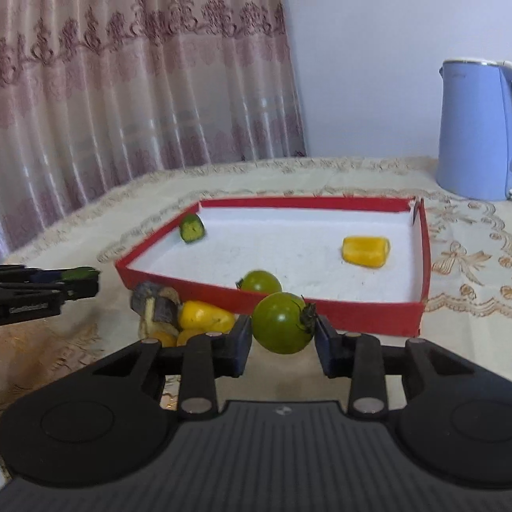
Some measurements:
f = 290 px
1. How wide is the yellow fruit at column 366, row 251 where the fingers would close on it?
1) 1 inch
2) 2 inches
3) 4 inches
1
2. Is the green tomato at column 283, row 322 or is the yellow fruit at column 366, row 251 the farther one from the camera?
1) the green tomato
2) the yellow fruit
2
